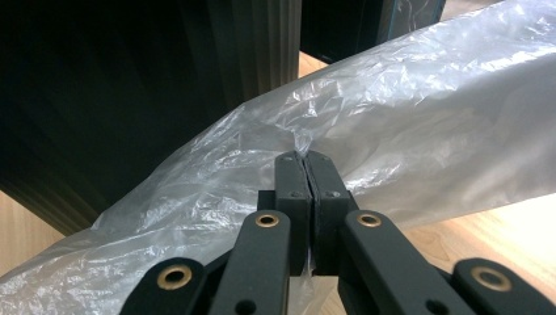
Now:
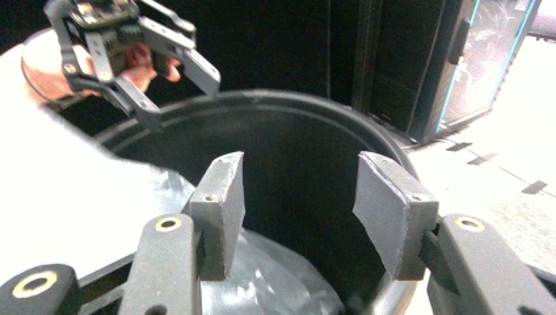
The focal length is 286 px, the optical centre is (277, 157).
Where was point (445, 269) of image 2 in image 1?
on the gripper
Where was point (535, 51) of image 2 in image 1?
out of view
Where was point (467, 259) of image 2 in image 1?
on the gripper
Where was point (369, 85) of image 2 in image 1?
[314, 21]
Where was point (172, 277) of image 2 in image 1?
on the gripper
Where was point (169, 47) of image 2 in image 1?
out of view
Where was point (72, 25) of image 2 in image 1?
out of view
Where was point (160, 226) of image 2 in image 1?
on the gripper
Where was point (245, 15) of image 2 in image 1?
out of view
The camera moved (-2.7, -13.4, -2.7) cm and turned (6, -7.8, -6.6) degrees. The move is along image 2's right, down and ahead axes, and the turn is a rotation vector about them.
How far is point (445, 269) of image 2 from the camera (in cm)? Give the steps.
Match in image 1: it moves with the camera, so can't triangulate
Depth by eye ≈ 6.2 cm
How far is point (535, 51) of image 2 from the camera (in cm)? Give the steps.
Match in image 1: out of view, so can't triangulate
Depth by eye ≈ 264.5 cm
